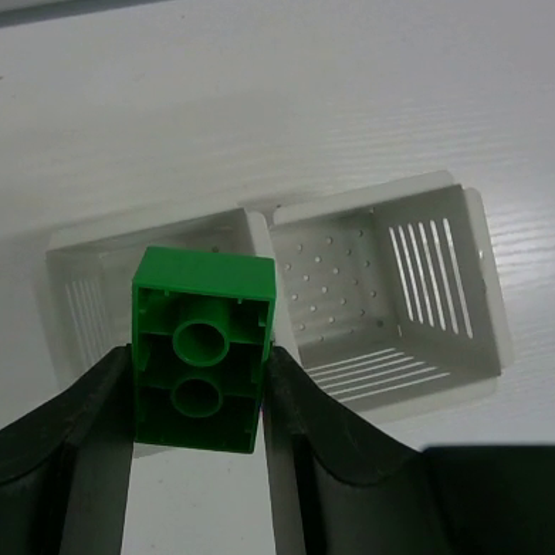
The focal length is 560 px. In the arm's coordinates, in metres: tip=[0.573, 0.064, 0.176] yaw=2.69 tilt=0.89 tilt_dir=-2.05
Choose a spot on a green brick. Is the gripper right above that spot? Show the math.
Green brick: pixel (205, 307)
Where the gripper would land: (198, 356)
Offset right in the picture ≈ 0.001 m
Offset up in the picture ≈ 0.013 m
Picture right, in the arm's axes = (cos(yaw), sin(yaw)) = (cos(2.69), sin(2.69)) = (-0.900, 0.436)
Picture up, in the arm's axes = (-sin(yaw), cos(yaw)) = (-0.436, -0.900)
Move = offset right × picture right + offset up × picture up = 0.001 × (-0.900, 0.436) + 0.013 × (-0.436, -0.900) = (-0.007, -0.011) m
Target = tip + move = (0.573, 0.064) + (-0.007, -0.011) = (0.566, 0.053) m
Distance to move = √((-0.007)² + (-0.011)²) = 0.013 m
Lined up (within 0.02 m)? 0.013 < 0.02, so yes
